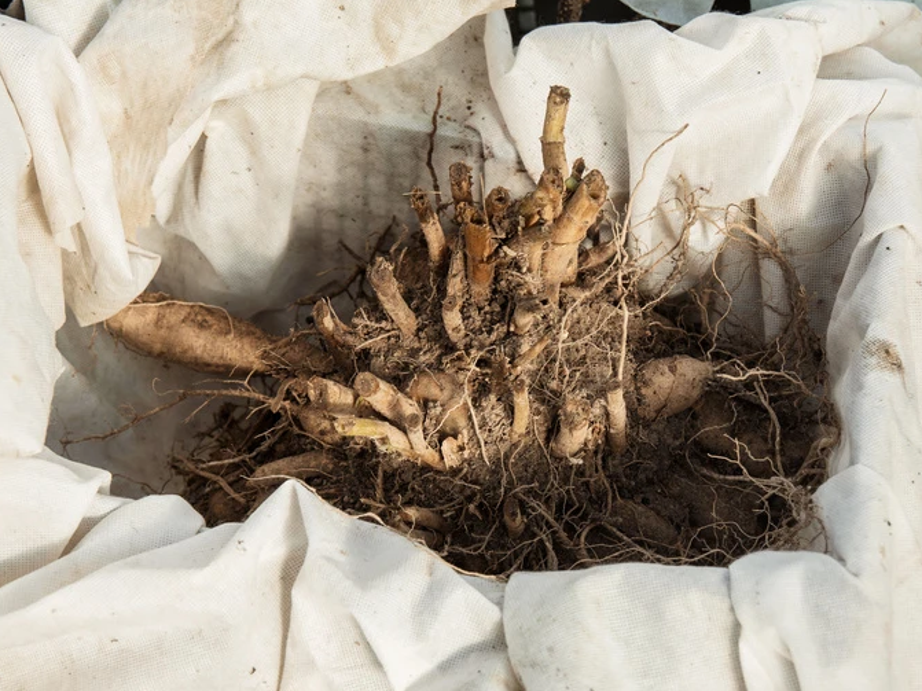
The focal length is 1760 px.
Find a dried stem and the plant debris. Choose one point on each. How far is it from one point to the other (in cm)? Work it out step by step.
Dried stem: at (573, 230), depth ≈ 85.1 cm
Plant debris: at (515, 392), depth ≈ 86.2 cm
Difference in the image plane ≈ 8.3 cm
Depth difference = 86.2 − 85.1 = 1.1 cm
Distance = √(difference in the image plane² + depth difference²) = √(8.3² + 1.1²) = 8.4 cm
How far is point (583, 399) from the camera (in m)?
0.875
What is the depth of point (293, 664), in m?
0.768
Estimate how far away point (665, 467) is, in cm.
89.4
